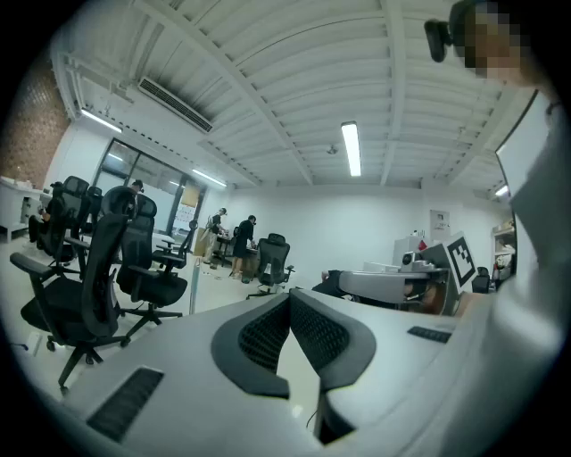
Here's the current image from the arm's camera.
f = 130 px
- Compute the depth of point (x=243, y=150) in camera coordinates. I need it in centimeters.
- I'd say 277.3 cm.
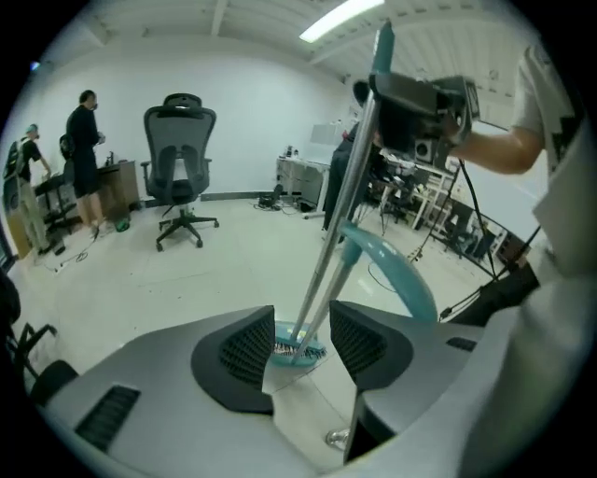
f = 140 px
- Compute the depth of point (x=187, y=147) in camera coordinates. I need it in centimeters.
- I'd say 78.0 cm.
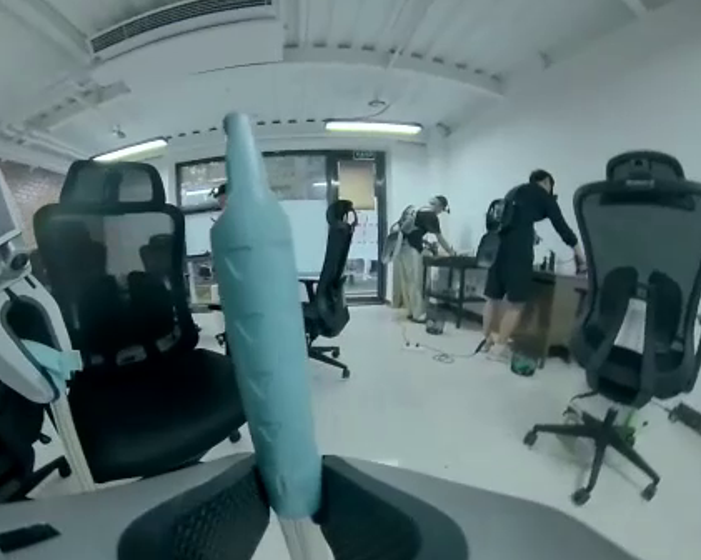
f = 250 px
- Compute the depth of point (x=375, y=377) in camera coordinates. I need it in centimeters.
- I'd say 163.7 cm.
